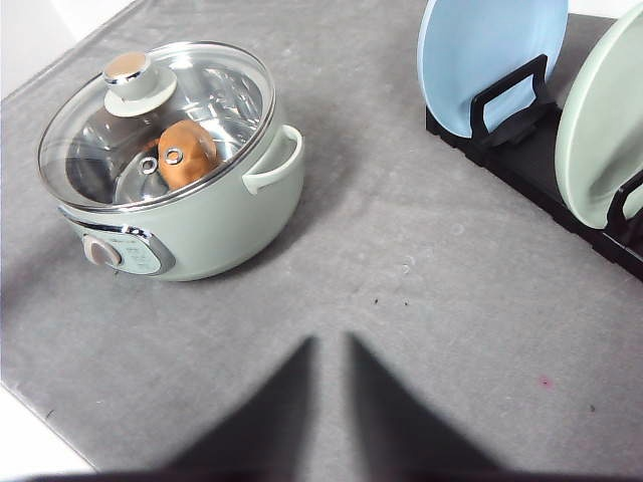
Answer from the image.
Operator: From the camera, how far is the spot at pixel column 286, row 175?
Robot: 40.6 cm, roughly.
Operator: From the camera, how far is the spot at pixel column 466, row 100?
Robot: 51.4 cm, roughly.
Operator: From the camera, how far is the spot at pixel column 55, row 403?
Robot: 44.2 cm, roughly.
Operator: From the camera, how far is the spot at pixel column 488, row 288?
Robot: 43.2 cm, roughly.
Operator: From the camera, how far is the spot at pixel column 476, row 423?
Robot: 36.7 cm, roughly.
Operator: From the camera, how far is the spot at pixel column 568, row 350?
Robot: 38.7 cm, roughly.
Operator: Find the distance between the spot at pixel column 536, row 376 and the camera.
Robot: It's about 38.0 cm away.
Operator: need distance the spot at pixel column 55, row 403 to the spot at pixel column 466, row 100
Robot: Around 53.0 cm.
